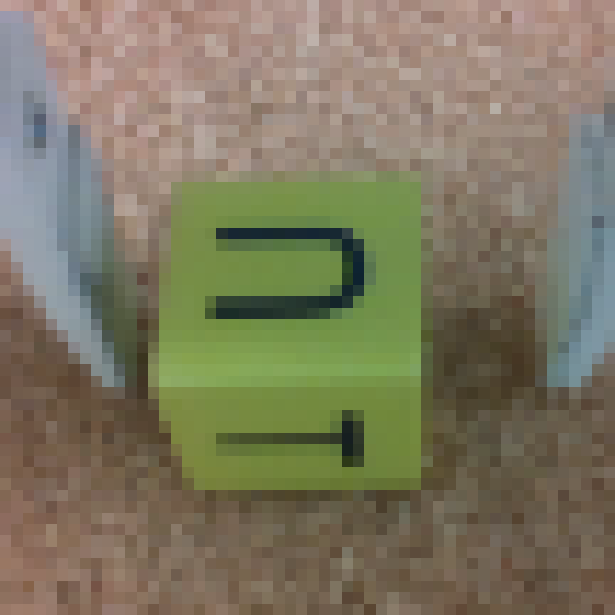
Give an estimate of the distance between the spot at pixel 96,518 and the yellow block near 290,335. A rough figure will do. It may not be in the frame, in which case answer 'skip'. Around 49 millimeters.
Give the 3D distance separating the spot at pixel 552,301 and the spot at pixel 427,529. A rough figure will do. Around 41 millimeters.
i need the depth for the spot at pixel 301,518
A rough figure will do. Around 183 millimeters.
